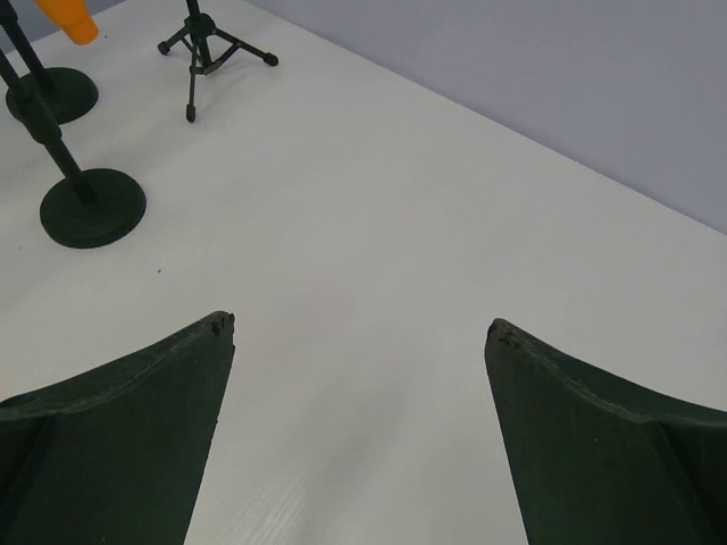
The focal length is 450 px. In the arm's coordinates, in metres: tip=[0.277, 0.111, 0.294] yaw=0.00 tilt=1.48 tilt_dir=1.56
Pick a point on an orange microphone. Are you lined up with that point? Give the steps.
Orange microphone: at (64, 19)
Where the gripper would land if lowered vertically: (338, 477)
Gap right in the picture ≈ -0.238 m
Gap up in the picture ≈ 0.301 m
Picture right, in the arm's axes = (cos(yaw), sin(yaw)) = (cos(0.00), sin(0.00)) = (1.000, 0.000)
Picture up, in the arm's axes = (-sin(yaw), cos(yaw)) = (0.000, 1.000)
Move = gap right × picture right + gap up × picture up = -0.238 × (1.000, 0.000) + 0.301 × (0.000, 1.000) = (-0.238, 0.301) m
Goal = tip + move = (0.277, 0.111) + (-0.238, 0.301) = (0.039, 0.412) m
Length of the move = √((-0.238)² + 0.301²) = 0.384 m
Lined up (within 0.02 m)? 0.384 ≥ 0.02, so no
